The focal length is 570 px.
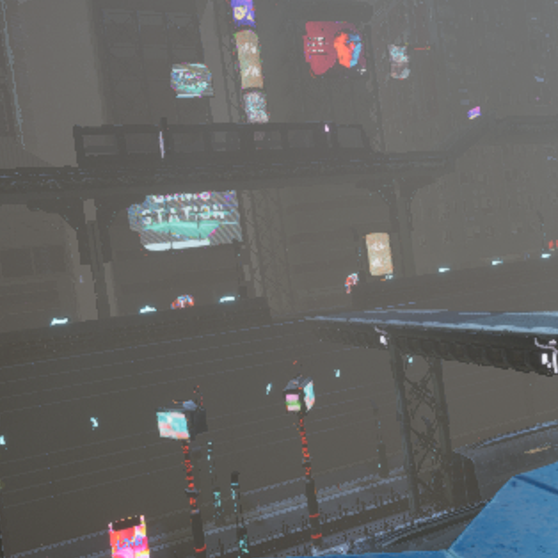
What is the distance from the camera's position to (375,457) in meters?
45.1

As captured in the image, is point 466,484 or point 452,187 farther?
point 452,187

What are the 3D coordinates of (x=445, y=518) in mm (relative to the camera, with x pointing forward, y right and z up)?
(20897, 6401, -9139)

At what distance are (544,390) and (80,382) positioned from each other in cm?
3966

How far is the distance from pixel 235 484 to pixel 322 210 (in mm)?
32529

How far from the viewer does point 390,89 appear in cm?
7116

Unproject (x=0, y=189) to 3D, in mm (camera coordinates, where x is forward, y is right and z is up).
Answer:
(39806, -17947, 5826)

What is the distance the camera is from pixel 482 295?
4878 cm

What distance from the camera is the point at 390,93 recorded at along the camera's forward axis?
234 ft

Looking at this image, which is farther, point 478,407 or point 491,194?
point 491,194

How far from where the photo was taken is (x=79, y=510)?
129 ft

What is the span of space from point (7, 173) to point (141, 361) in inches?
593

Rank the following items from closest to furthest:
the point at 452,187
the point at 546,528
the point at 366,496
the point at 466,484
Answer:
1. the point at 546,528
2. the point at 466,484
3. the point at 366,496
4. the point at 452,187

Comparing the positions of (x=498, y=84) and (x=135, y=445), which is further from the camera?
(x=498, y=84)

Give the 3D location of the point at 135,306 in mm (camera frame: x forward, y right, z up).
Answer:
(51196, -12132, -2468)

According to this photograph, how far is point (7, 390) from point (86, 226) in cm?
1267

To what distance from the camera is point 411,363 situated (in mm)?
46754

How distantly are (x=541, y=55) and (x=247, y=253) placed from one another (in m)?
42.1

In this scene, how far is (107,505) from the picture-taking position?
39.8 metres

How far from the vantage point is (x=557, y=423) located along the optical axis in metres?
30.5

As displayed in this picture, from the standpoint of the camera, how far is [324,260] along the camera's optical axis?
56.3m

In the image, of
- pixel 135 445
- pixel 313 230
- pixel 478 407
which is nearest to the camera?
pixel 135 445

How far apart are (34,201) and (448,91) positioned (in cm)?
4174
